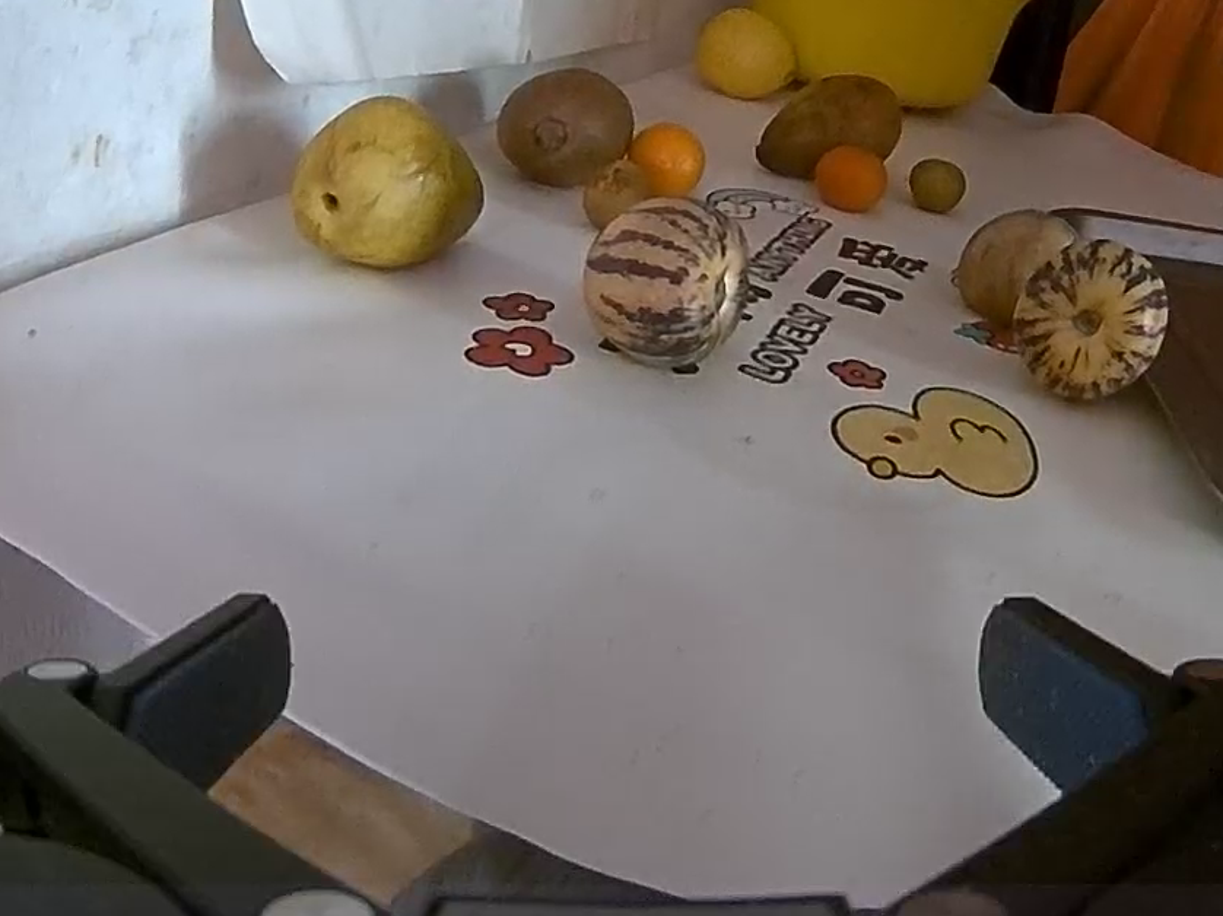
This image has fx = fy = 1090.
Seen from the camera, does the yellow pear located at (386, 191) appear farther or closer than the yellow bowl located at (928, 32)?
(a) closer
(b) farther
a

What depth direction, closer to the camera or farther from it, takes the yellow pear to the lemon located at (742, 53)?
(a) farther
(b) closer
a

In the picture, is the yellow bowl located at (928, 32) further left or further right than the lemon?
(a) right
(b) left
a

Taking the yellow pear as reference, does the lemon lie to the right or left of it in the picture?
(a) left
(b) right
b

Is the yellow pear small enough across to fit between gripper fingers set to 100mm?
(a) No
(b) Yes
b

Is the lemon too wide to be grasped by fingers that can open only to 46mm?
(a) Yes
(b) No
a

